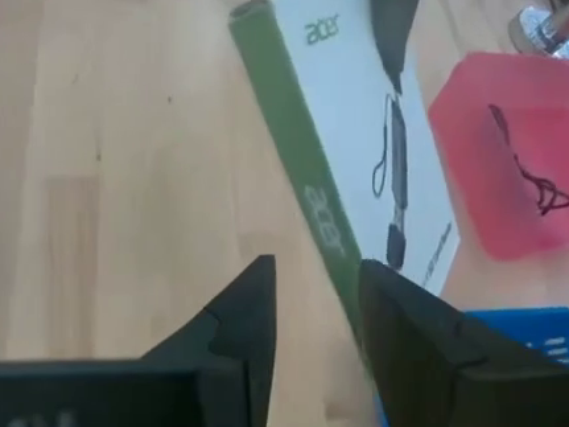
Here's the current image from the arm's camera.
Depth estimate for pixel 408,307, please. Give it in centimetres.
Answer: It's about 7.9 centimetres away.
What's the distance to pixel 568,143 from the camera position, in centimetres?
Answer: 49.0 centimetres or so.
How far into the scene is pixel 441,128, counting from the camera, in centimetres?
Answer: About 41.5 centimetres.
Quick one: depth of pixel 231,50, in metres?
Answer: It's about 0.382 metres away.
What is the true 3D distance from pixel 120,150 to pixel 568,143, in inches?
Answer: 18.8 inches
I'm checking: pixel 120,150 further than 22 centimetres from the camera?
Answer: Yes
